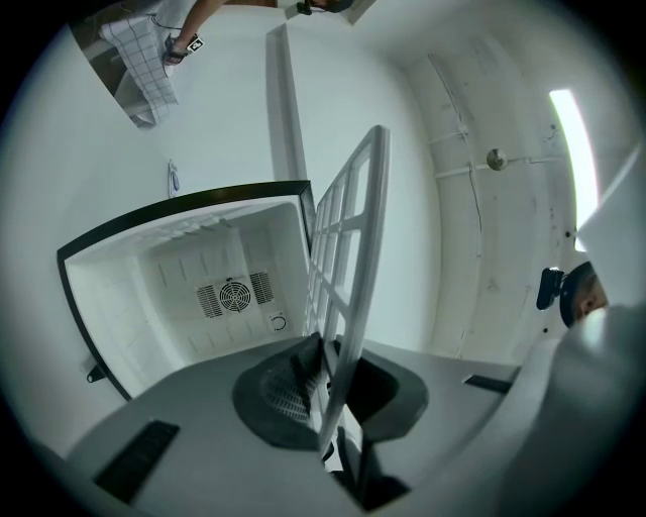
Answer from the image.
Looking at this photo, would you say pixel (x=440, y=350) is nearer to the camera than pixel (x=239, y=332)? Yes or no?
no
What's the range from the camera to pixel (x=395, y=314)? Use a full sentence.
Measured from the camera, pixel (x=395, y=314) is 4.4 feet away.
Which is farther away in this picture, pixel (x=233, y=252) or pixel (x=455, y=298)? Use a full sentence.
Of pixel (x=233, y=252) and pixel (x=455, y=298), the one sitting further away is pixel (x=455, y=298).
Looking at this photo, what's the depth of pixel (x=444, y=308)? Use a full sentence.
The camera sees pixel (x=444, y=308) at a depth of 5.8 feet.
